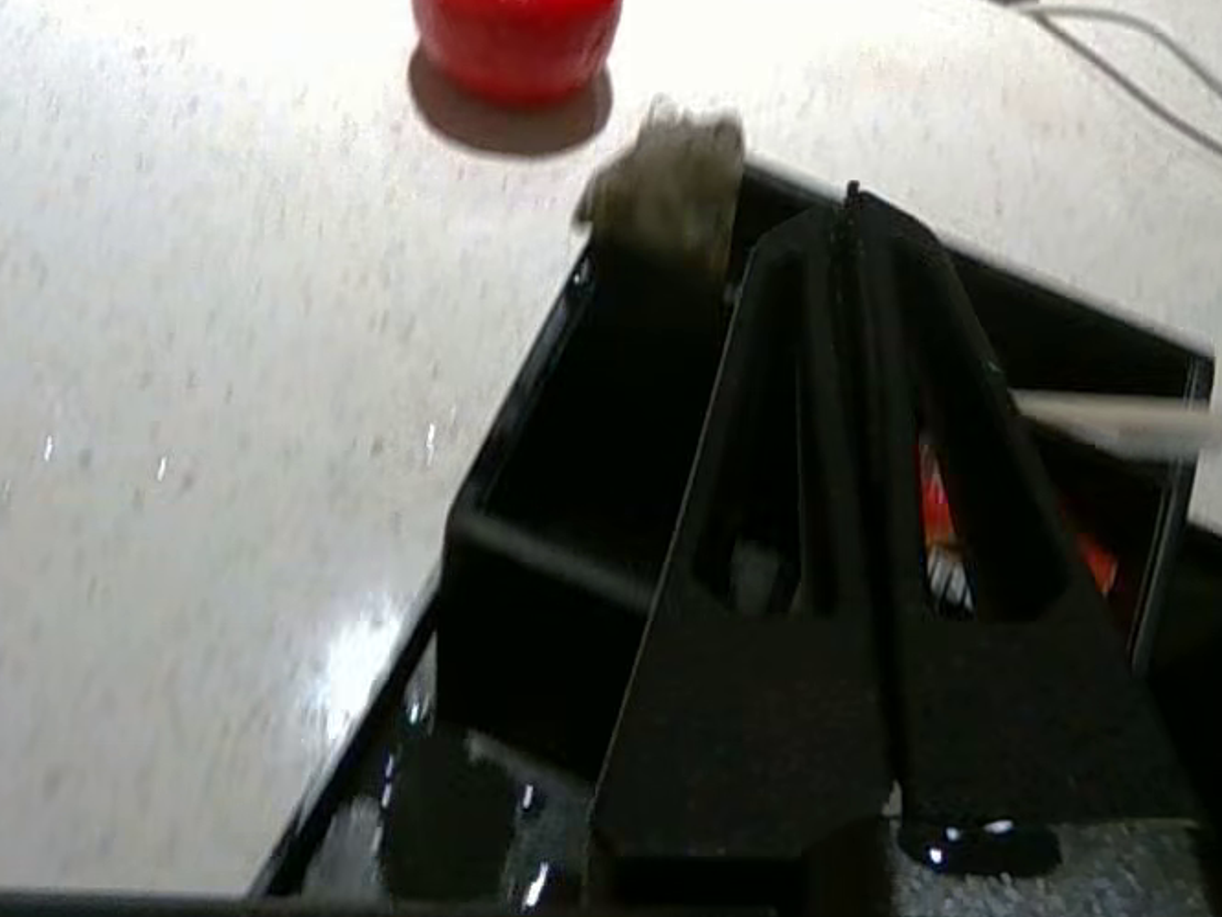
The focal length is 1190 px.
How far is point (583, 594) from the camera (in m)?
0.256
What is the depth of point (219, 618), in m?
0.304
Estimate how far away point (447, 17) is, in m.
0.401
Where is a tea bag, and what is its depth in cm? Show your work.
Position in the image: (666, 181)
Edge pixels: (615, 158), (735, 203)
Apparent span = √((735 − 615)² + (203 − 158)²) = 128 px
True span ≈ 3.3 cm
Distance = focal length × true span / apparent span = 1190 × 3.3 / 128 = 30.7 cm
